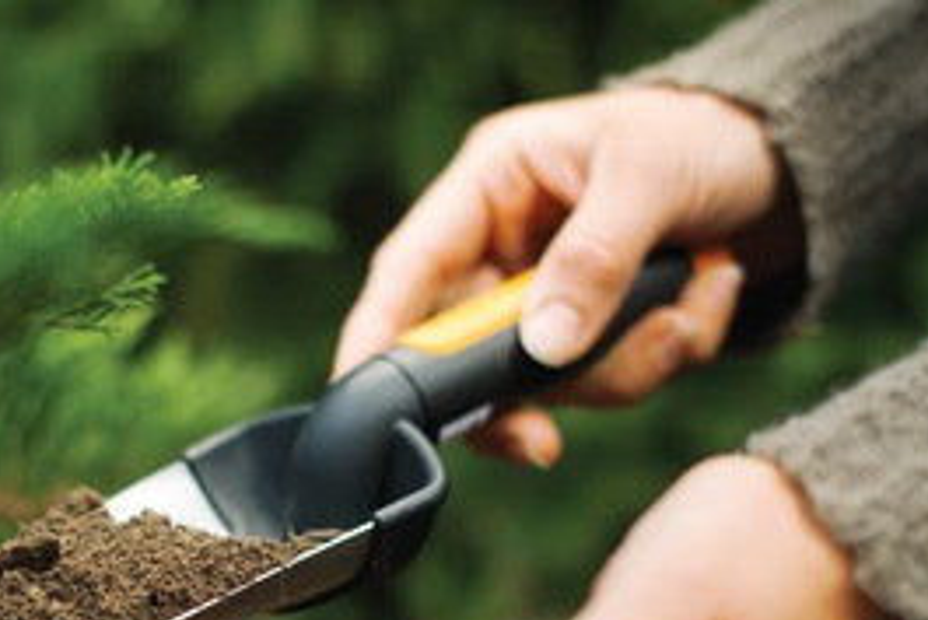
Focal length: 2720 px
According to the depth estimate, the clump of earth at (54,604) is 60.3cm from the camera.
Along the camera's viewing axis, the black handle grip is 68.0cm out.
